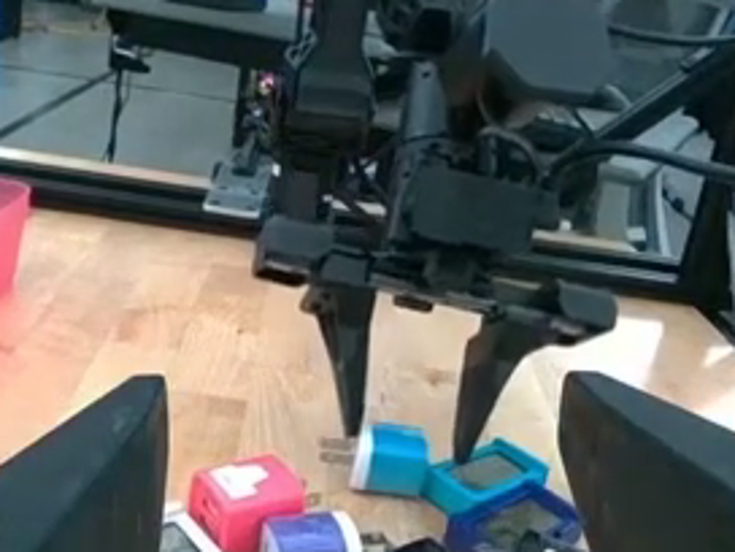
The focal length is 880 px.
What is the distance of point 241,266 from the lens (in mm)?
689

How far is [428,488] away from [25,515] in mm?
380

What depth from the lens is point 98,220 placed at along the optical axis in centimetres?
73.5

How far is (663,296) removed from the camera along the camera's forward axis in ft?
2.606

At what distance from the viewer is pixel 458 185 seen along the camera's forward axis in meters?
0.392

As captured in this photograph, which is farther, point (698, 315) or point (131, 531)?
point (698, 315)

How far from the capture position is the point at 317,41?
70.9 cm

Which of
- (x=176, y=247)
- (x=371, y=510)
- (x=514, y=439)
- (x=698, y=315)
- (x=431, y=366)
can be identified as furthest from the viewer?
(x=698, y=315)

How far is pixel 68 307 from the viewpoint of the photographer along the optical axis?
0.570 m

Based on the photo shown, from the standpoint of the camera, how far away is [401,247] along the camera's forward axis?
428mm

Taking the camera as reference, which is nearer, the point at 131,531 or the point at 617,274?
the point at 131,531

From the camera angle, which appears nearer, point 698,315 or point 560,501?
point 560,501

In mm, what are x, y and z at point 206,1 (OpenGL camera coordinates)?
(-224, 380, -1186)

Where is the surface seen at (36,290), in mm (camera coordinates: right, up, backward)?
(-228, -10, -584)

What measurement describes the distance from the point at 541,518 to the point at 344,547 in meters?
0.105

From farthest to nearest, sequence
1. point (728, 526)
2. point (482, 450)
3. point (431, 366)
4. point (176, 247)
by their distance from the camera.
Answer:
point (176, 247)
point (431, 366)
point (482, 450)
point (728, 526)

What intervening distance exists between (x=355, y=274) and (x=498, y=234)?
73 mm

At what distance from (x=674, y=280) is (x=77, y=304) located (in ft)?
1.686

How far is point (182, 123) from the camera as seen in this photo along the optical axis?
3.979 metres

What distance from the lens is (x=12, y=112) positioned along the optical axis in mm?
4143

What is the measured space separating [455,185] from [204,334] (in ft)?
0.789

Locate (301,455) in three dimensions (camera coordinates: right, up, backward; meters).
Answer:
(-0.035, -0.092, -0.453)

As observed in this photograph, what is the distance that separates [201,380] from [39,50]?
5.372 meters
